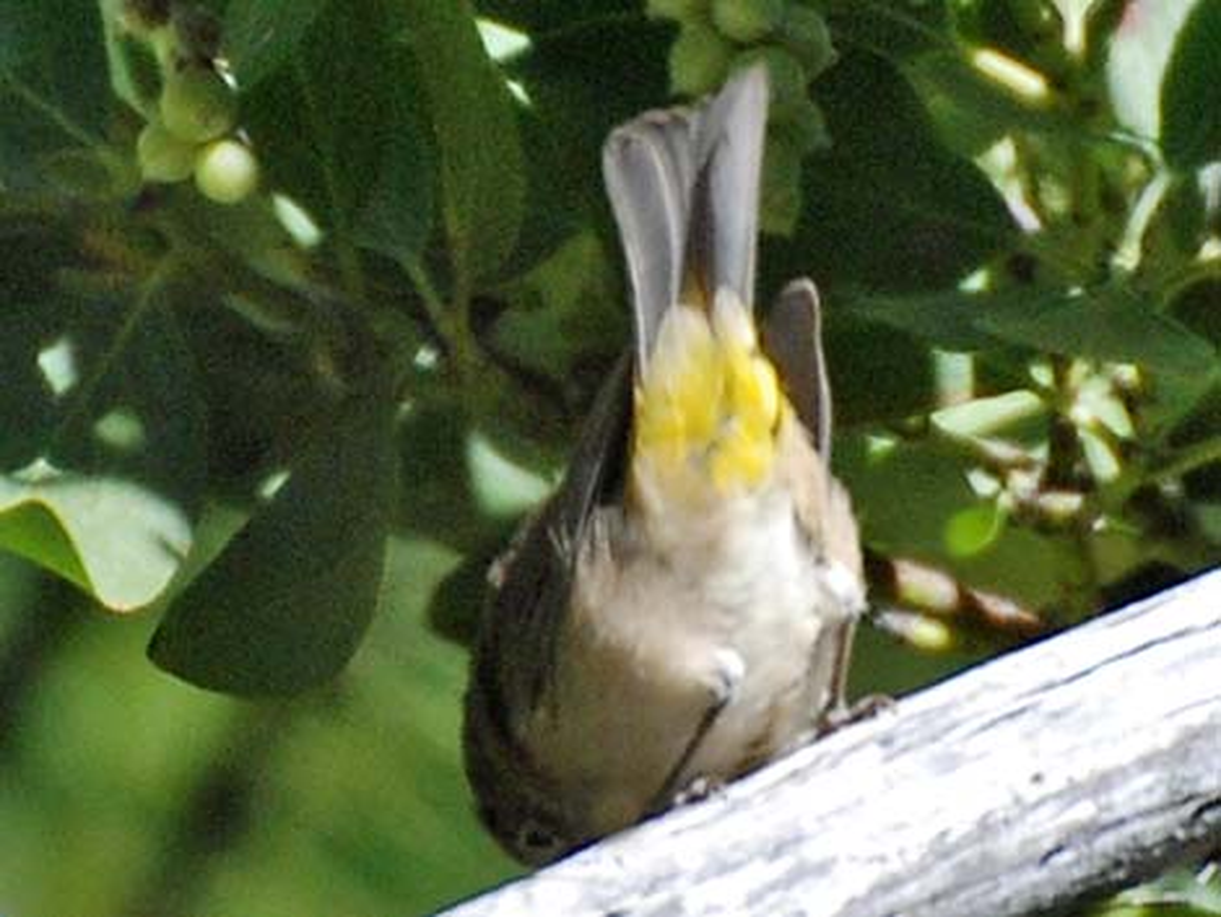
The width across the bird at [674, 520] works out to 4.4 cm.
